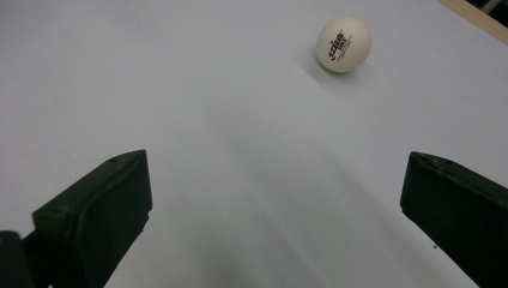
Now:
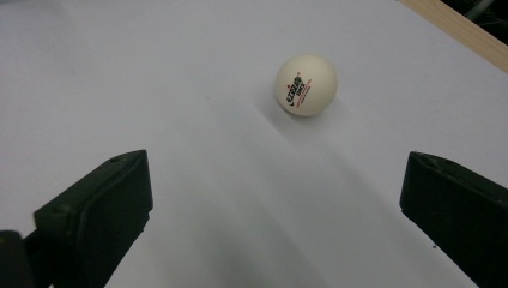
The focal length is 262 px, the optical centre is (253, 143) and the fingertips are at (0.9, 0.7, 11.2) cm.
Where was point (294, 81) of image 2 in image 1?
[337, 37]
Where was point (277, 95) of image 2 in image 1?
[317, 52]
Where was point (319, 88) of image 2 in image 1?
[357, 43]
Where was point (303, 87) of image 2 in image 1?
[345, 41]
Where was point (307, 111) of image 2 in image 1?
[344, 67]
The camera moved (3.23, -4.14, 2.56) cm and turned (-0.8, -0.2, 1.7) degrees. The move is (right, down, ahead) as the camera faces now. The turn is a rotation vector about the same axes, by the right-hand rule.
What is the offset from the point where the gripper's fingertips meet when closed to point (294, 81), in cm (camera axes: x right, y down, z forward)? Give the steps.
Match in image 1: (337, 37)
Lens distortion: small
With the camera's turn undone = (337, 37) rotated by (0.8, 0.2, -1.7) degrees = (335, 30)
Shift in y = 30 − 81 = -51 px
Pixels from centre = 30 − 143 = -113 px
Depth = (focal length × move down − pixels from centre × move ahead) / shift = (262 × (-4.14) − (-113) × 2.56) / (-51) = (-1084.68 − (-289.28)) / (-51) = -795.4 / (-51) = 15.6 cm
Right of the camera = (x − centre x) × depth / focal length = (294 − 253) × 15.6 / 262 = 2.4 cm
Down from the camera = (y − centre y) × depth / focal length = (81 − 143) × 15.6 / 262 = -3.7 cm
Offset = (right, down, depth) − fingertips = (2.4, -3.7, 15.6) − (0.9, 0.7, 11.2) = (1.5, -4.4, 4.4) cm
Is that point where the fingertips would close? no
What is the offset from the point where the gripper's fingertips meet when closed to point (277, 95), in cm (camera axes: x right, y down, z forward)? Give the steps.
Match in image 1: (317, 52)
Lens distortion: small
With the camera's turn undone = (317, 52) rotated by (0.8, 0.2, -1.7) degrees = (315, 46)
Shift in y = 46 − 95 = -49 px
Pixels from centre = 46 − 143 = -97 px
Depth = (focal length × move down − pixels from centre × move ahead) / shift = (262 × (-4.14) − (-97) × 2.56) / (-49) = (-1084.68 − (-248.32)) / (-49) = -836.36 / (-49) = 17.1 cm
Right of the camera = (x − centre x) × depth / focal length = (277 − 253) × 17.1 / 262 = 1.6 cm
Down from the camera = (y − centre y) × depth / focal length = (95 − 143) × 17.1 / 262 = -3.1 cm
Offset = (right, down, depth) − fingertips = (1.6, -3.1, 17.1) − (0.9, 0.7, 11.2) = (0.7, -3.8, 5.9) cm
Is that point where the fingertips would close? no
